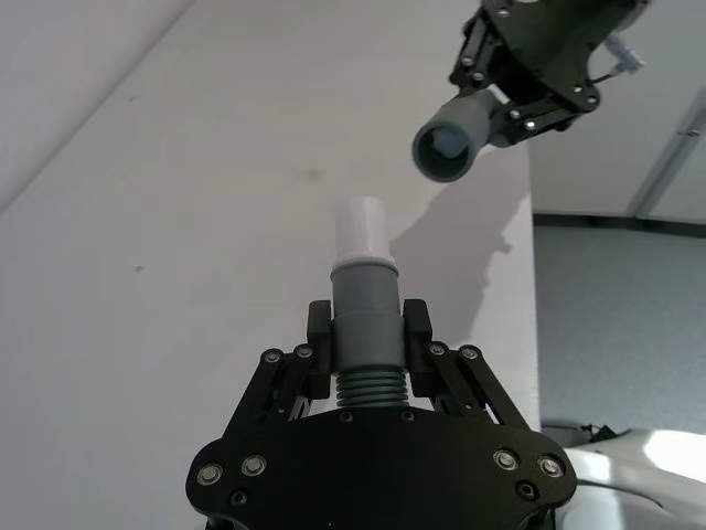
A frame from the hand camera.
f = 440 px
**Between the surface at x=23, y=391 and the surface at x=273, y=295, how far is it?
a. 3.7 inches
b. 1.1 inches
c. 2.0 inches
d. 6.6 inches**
d

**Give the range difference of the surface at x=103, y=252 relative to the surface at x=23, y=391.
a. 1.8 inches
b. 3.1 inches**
b

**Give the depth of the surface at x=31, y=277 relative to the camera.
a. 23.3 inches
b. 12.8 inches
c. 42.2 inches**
b

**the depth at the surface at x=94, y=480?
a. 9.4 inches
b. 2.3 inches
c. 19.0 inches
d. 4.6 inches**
a

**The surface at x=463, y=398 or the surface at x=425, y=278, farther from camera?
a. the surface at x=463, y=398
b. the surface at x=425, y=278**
b

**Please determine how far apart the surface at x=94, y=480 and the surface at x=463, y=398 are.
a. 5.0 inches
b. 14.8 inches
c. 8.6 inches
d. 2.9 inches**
c

